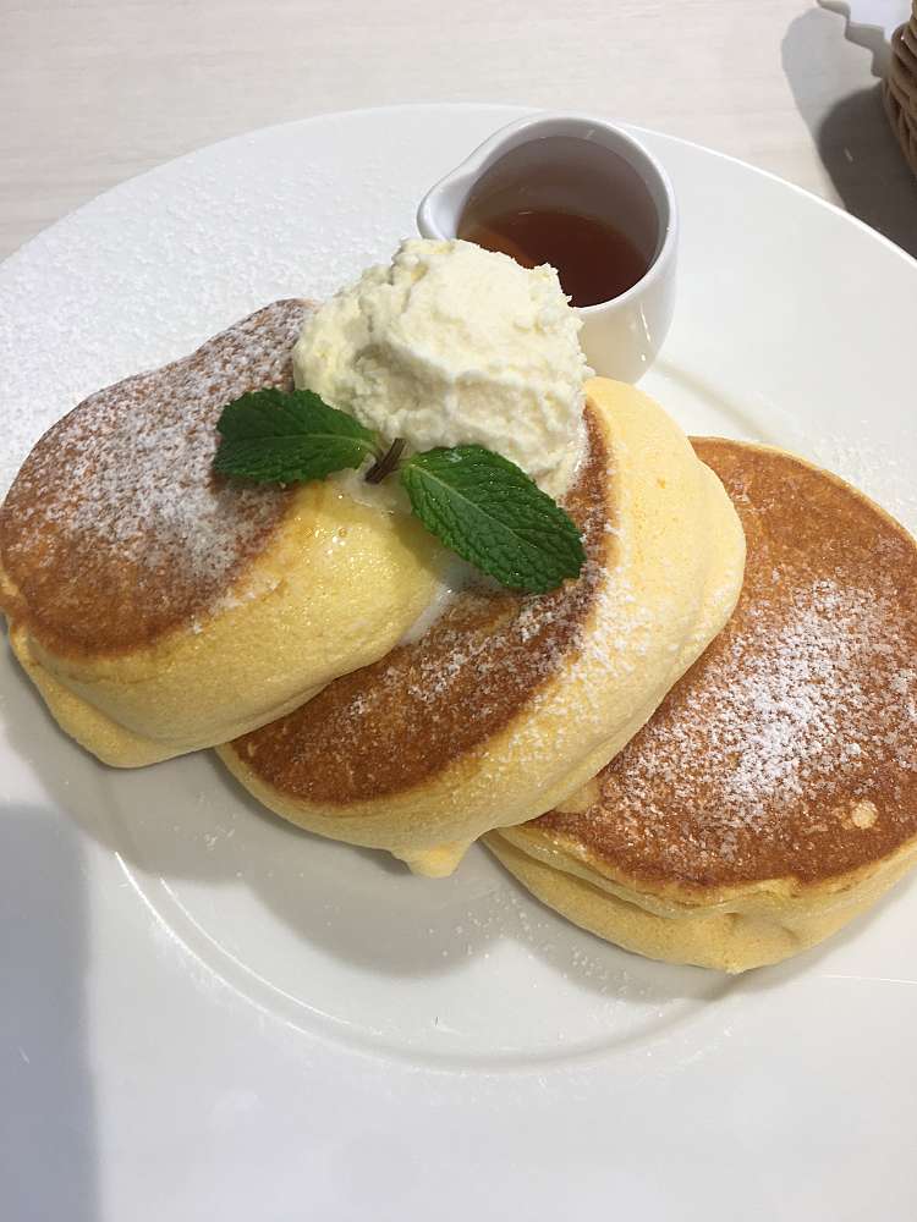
Operator: Using depth, how far is the maple syrup located at 564,248 from the mint sprig located at 430,484?
(A) 33 millimeters
(B) 18 millimeters
(C) 61 millimeters
(D) 113 millimeters
Robot: D
Operator: How far are the mint leaf located at 494,517 and the pancake located at 520,665 from each other?
(A) 31 millimeters
(B) 50 millimeters
(C) 81 millimeters
(D) 19 millimeters
Robot: A
Operator: Which one's nearer, the mint leaf located at 494,517 or the maple syrup located at 564,248?
(A) the mint leaf
(B) the maple syrup
Robot: A
Operator: The pancake located at 520,665 — depth?
(A) 139 millimeters
(B) 276 millimeters
Robot: B
Operator: Compare the depth of the spot at 555,940 and the whipped cream dollop located at 455,356. Which is farther?
(A) the spot at 555,940
(B) the whipped cream dollop located at 455,356
Robot: A
